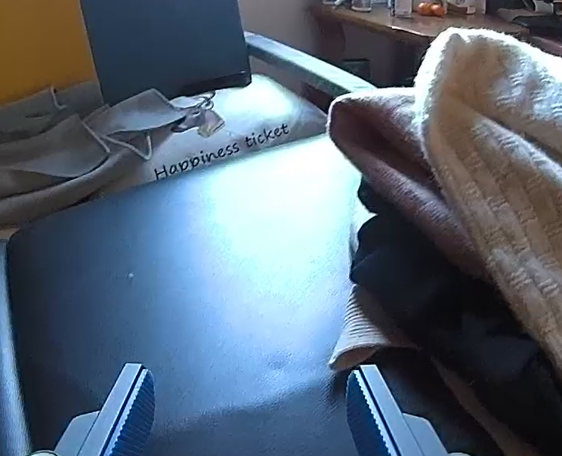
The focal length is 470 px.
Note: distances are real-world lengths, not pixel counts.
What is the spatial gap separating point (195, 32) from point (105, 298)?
0.78 metres

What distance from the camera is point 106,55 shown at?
90.3 centimetres

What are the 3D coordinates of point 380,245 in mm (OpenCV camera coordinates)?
(86, 15, 395)

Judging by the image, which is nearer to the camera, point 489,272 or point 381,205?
point 489,272

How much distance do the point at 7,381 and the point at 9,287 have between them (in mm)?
128

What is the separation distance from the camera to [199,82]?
3.318ft

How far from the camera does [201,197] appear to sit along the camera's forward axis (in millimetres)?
526

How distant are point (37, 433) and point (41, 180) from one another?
1.743 ft

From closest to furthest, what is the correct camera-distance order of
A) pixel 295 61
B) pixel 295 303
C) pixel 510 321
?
pixel 510 321 < pixel 295 303 < pixel 295 61

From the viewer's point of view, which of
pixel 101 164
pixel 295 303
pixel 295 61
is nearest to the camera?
pixel 295 303

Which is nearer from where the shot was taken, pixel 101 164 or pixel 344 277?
pixel 344 277

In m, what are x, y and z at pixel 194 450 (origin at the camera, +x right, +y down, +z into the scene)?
(-0.058, 0.153, 0.290)

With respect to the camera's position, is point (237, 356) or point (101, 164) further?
point (101, 164)

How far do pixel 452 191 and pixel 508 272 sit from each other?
7.4cm

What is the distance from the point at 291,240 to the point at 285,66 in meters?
0.64

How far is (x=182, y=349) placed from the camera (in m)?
0.36

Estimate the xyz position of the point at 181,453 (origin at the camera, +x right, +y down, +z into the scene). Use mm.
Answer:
(-67, 155, 288)

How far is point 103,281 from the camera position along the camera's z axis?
42.1cm

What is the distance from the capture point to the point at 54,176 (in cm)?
71.3

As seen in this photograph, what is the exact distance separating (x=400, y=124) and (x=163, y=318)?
26.2 cm

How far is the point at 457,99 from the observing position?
1.152 ft

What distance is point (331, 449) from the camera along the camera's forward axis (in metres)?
0.29

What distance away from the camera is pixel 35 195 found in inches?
27.31
